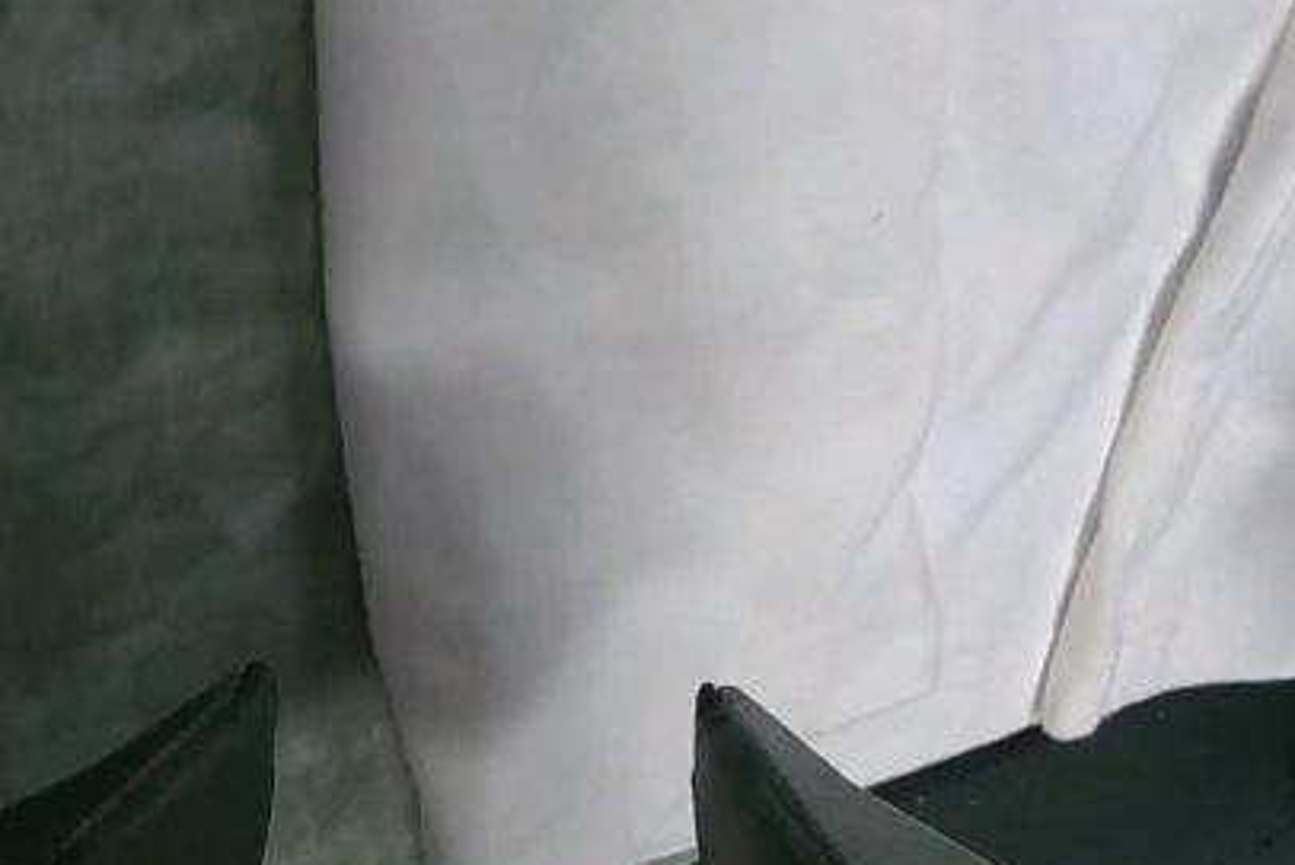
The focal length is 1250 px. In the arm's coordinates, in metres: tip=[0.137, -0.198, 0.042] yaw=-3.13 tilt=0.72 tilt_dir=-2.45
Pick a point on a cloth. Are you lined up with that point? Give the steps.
Cloth: pixel (894, 205)
Going straight down, the gripper lands at: (377, 614)
Offset right in the image ≈ 0.095 m
Offset up in the image ≈ 0.045 m
Image right, in the arm's axes = (cos(yaw), sin(yaw)) = (cos(-3.13), sin(-3.13)) = (-1.000, -0.012)
Image up, in the arm's axes = (-sin(yaw), cos(yaw)) = (0.012, -1.000)
Move = offset right * image right + offset up * image up = 0.095 * (-1.000, -0.012) + 0.045 * (0.012, -1.000) = (-0.094, -0.046) m
New position = tip + move = (0.137, -0.198) + (-0.094, -0.046) = (0.043, -0.244) m
Distance to move = sqrt((-0.094)^2 + (-0.046)^2) = 0.105 m
Lined up (within 0.02 m)? 0.105 >= 0.02, so no
